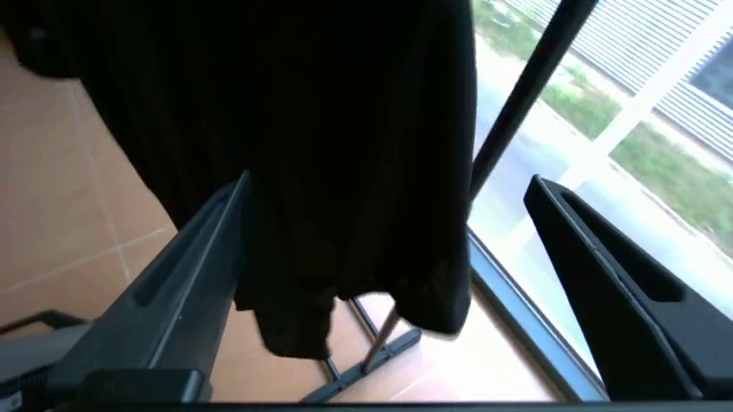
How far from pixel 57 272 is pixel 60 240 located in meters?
0.11

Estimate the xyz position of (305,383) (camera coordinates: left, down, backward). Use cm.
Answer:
(15.8, 47.8, -100.6)

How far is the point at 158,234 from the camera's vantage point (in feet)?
3.84

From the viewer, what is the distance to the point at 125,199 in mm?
1221

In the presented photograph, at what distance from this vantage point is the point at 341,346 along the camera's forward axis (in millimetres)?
1089

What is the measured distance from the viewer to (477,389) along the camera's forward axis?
1.08m

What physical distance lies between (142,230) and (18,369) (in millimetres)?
509

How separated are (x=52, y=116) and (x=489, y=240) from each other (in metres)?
1.66

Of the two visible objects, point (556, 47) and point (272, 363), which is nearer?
point (556, 47)

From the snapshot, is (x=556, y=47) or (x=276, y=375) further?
(x=276, y=375)

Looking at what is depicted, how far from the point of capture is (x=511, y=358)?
114.0cm

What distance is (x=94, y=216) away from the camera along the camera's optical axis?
117.3 centimetres

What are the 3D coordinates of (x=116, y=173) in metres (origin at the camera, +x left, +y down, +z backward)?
(0.855, -0.123, -1.271)

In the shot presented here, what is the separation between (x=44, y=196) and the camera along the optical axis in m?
1.19

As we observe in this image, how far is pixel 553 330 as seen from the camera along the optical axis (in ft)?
3.77

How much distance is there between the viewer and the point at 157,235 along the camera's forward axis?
1171mm

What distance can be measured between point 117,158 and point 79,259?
395 millimetres

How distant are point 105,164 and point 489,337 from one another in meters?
1.43

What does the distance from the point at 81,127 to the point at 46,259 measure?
53.8cm

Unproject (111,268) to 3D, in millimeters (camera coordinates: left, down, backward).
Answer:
(748, 177, -1092)
